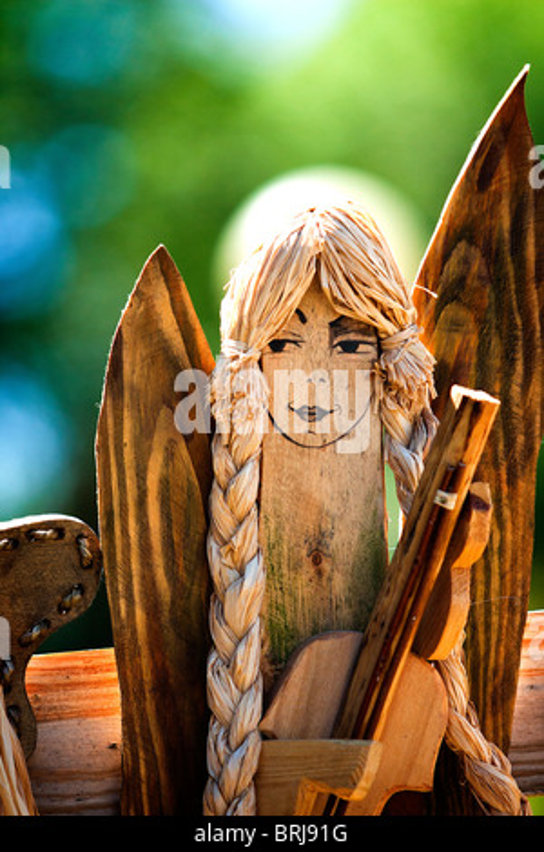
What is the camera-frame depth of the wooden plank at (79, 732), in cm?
249.9
